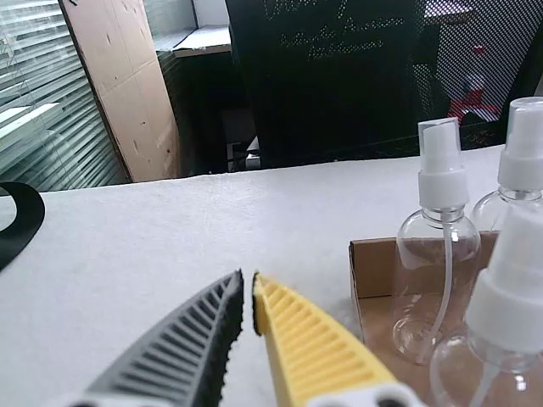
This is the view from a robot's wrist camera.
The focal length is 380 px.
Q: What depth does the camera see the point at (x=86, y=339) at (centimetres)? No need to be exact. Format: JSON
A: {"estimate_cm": 31}
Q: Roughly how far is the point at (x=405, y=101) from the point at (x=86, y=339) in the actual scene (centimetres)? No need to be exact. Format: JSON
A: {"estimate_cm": 54}
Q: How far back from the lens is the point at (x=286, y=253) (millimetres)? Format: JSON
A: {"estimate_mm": 369}
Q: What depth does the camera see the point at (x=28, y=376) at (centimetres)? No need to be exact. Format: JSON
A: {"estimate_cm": 28}
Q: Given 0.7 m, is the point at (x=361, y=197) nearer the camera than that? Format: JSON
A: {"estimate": true}
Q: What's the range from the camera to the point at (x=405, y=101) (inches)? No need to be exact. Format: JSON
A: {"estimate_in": 24}
